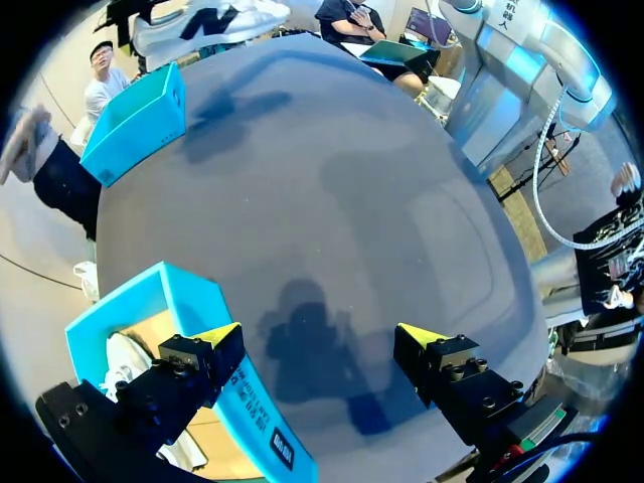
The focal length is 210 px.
depth at the surface at (148, 199) (centimeters): 35
depth at the surface at (401, 386) (centimeters): 27
depth at the surface at (421, 197) (centimeters): 38
depth at the surface at (353, 326) (centimeters): 30
depth at the surface at (461, 208) (centimeters): 38
depth at the surface at (313, 201) (centimeters): 36
